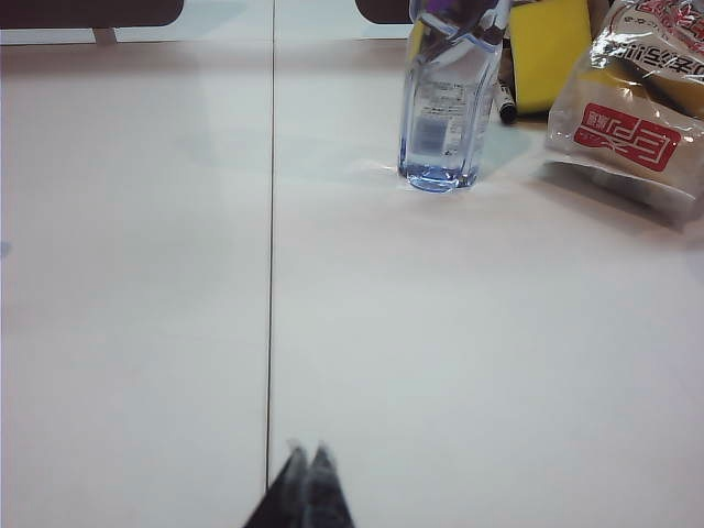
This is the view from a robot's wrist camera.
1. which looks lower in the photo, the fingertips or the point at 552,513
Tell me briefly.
The point at 552,513 is lower in the photo.
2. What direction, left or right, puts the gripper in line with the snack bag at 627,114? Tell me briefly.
Confirmed: right.
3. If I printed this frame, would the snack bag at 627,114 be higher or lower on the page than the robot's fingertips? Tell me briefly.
The snack bag at 627,114 is higher in the frame.
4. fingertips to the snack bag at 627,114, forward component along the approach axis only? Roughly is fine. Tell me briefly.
Roughly 263 mm.
